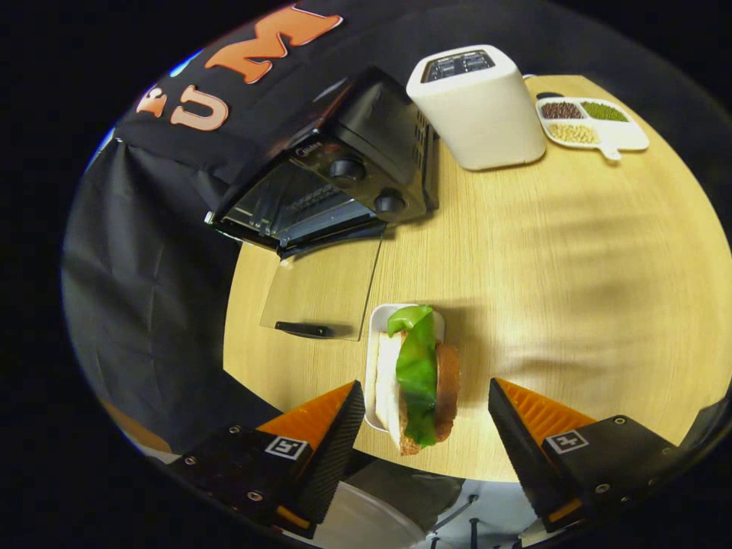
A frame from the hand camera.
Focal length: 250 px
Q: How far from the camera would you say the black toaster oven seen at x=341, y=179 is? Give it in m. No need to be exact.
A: 0.22 m
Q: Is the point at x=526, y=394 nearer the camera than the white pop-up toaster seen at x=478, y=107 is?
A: yes
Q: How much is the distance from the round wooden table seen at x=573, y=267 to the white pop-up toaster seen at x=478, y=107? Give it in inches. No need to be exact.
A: 8 in
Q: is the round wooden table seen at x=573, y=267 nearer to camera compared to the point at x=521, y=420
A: no
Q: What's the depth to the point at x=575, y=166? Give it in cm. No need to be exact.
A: 20 cm
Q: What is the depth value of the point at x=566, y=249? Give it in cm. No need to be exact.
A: 19 cm
